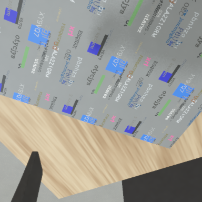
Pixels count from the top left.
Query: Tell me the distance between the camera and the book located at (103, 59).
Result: The book located at (103, 59) sits about 19.1 cm away.
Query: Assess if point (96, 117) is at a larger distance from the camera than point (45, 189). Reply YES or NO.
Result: NO.
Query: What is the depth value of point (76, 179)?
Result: Its depth is about 32.1 cm.
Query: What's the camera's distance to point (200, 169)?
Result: I'd estimate 63.2 cm.
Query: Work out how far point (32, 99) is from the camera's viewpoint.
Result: I'd estimate 21.3 cm.
